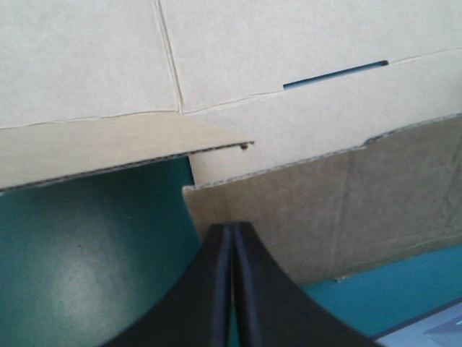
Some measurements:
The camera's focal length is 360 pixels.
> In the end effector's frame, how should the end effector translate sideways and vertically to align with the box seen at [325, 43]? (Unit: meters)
right: 0.051 meters, up: 0.060 meters
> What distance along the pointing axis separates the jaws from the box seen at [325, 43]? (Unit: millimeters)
about 97 millimeters
